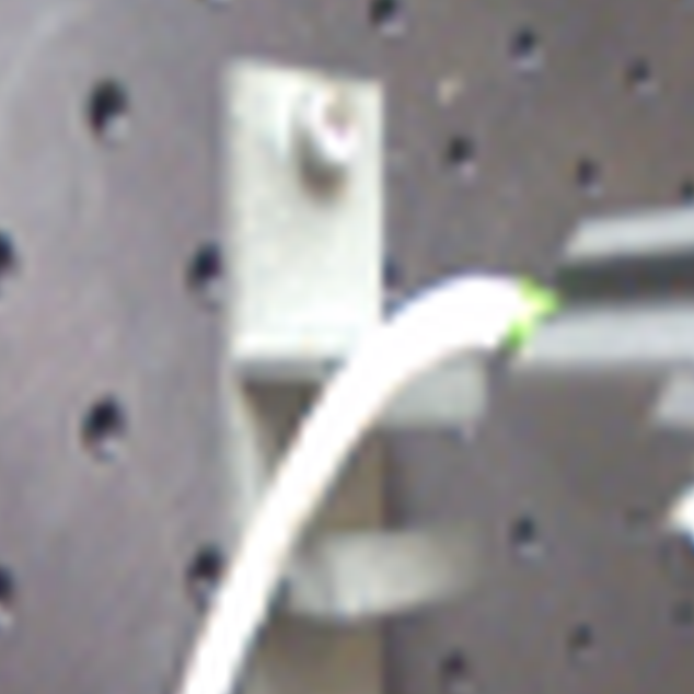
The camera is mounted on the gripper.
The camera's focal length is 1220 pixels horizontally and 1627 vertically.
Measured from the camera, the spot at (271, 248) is 19.1 centimeters away.
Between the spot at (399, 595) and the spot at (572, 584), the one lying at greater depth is the spot at (572, 584).
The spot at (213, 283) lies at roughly 19.3 centimeters from the camera.
